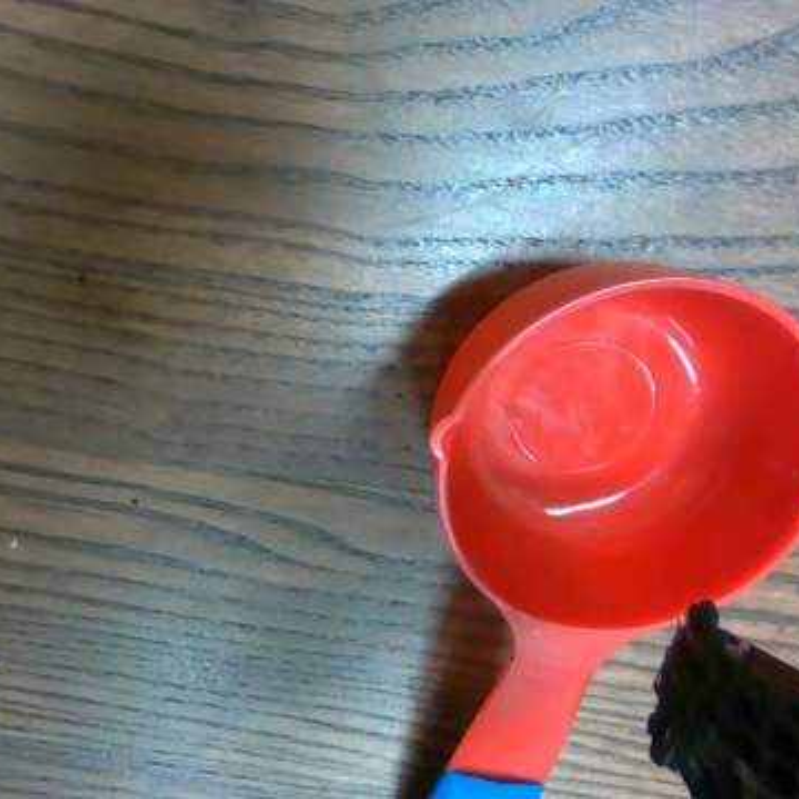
how far sideways is the red scoop near (638, 433) from the tool tip 0.060 m right
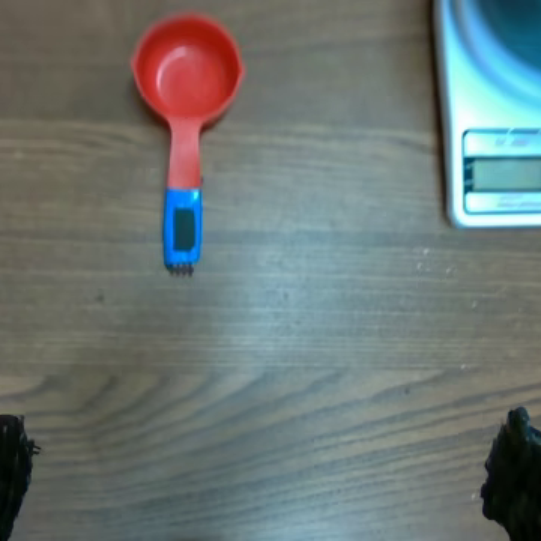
how far sideways is the red scoop near (187, 62) from the tool tip 0.052 m left
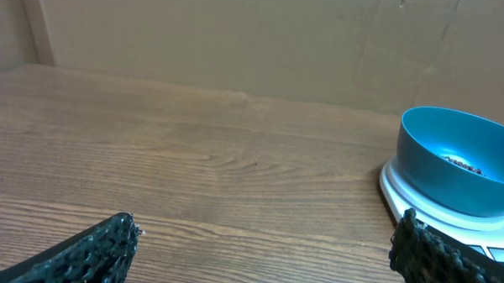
how far sideways is the scale near (497, 236) from the tool tip 0.253 m right
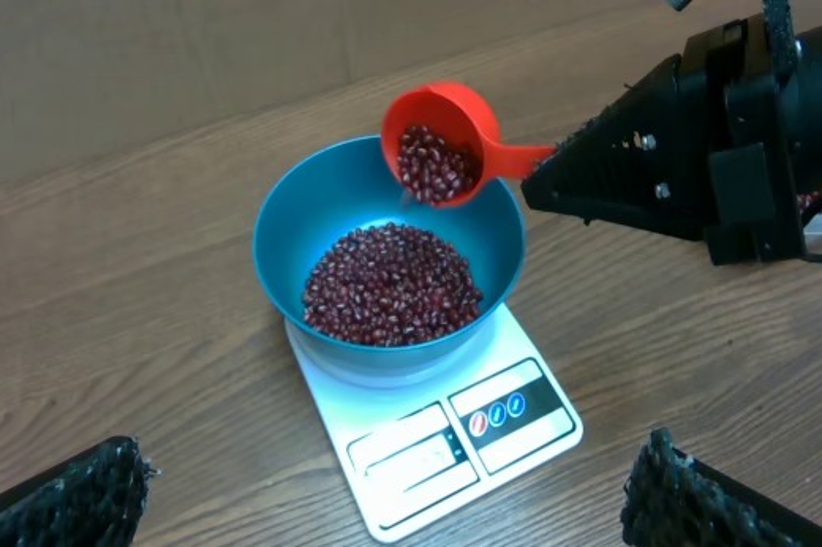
how far sideways is the bowl near (339, 192) from the tool tip 0.041 m left
